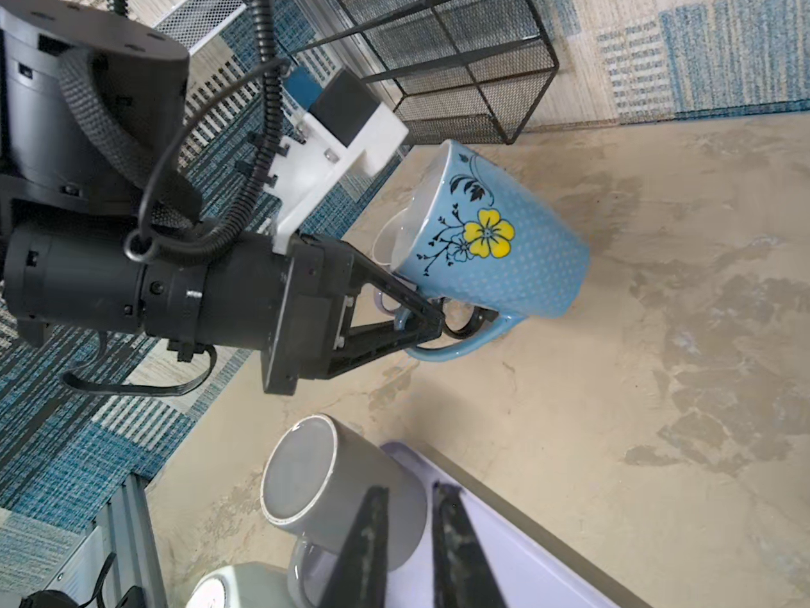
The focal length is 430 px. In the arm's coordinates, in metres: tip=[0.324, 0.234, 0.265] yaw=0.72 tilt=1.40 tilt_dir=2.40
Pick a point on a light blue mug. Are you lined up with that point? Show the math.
Light blue mug: pixel (483, 247)
Going straight down, the gripper lands: below the image
Error right in the image ~ 0.015 m
Error up in the image ~ 0.146 m
Image right, in the arm's axes = (cos(yaw), sin(yaw)) = (cos(0.72), sin(0.72)) = (0.752, 0.659)
Image up, in the arm's axes = (-sin(yaw), cos(yaw)) = (-0.659, 0.752)
Move = error right * image right + error up * image up = 0.015 * (0.752, 0.659) + 0.146 * (-0.659, 0.752) = (-0.085, 0.120) m
Goal = tip + move = (0.324, 0.234) + (-0.085, 0.120) = (0.239, 0.354) m
Length of the move = sqrt((-0.085)**2 + 0.120**2) = 0.147 m
Lined up (within 0.02 m)? 0.147 >= 0.02, so no
